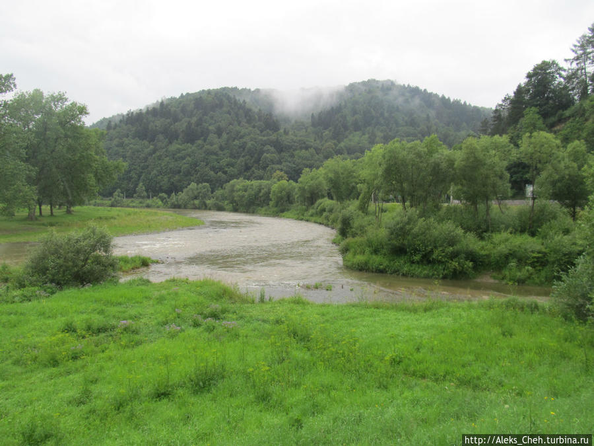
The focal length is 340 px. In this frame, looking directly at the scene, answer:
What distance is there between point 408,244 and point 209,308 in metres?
19.9

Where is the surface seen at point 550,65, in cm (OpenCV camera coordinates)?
(5342, -3329, 7081)

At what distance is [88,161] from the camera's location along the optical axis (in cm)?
5891

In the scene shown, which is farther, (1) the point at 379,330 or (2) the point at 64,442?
(1) the point at 379,330

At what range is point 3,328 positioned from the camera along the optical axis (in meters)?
11.5

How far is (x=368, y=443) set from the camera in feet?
18.1

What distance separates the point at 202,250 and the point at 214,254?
261 centimetres

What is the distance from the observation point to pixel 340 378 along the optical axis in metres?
8.31

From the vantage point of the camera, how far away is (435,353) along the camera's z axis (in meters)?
9.95

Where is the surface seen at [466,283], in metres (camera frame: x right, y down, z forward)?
(12.97, 4.60, 25.70)

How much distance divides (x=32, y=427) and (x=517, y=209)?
3832 centimetres

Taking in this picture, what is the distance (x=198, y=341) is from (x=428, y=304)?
11.2 m

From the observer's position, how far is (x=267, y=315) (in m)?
14.5

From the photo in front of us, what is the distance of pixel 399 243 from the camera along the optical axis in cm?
2975

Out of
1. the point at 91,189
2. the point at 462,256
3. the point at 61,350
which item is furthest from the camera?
the point at 91,189

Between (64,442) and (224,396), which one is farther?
(224,396)

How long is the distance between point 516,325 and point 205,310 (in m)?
12.2

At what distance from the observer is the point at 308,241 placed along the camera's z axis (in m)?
47.0

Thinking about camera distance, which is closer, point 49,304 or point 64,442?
point 64,442

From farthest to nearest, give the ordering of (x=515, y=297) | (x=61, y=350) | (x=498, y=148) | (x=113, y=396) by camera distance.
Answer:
(x=498, y=148) → (x=515, y=297) → (x=61, y=350) → (x=113, y=396)

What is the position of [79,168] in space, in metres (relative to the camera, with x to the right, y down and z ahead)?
(-37.67, -9.38, 58.12)

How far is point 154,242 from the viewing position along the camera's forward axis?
43531mm

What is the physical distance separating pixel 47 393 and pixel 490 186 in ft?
112
